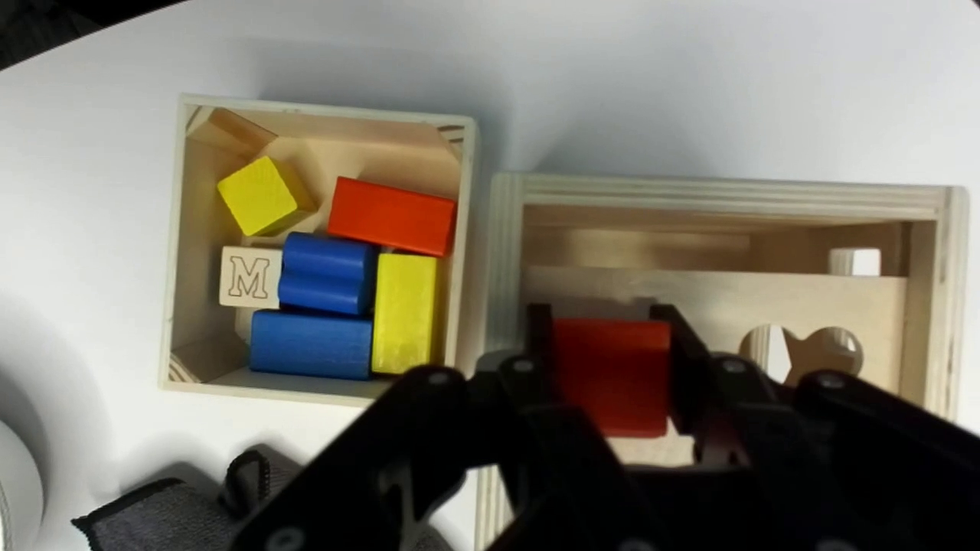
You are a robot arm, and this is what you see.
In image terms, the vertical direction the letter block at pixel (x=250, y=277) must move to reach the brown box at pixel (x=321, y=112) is up.
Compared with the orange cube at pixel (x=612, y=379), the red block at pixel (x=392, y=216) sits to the left in the photo.
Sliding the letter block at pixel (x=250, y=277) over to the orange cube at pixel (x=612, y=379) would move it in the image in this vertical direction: down.
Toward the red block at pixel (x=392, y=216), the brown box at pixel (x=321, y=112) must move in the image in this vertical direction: down.
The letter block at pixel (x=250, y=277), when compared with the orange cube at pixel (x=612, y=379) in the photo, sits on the left.
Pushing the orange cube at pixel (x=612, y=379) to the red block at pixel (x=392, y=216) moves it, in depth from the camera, farther
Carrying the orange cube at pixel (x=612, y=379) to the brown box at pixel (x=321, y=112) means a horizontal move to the left in the frame.
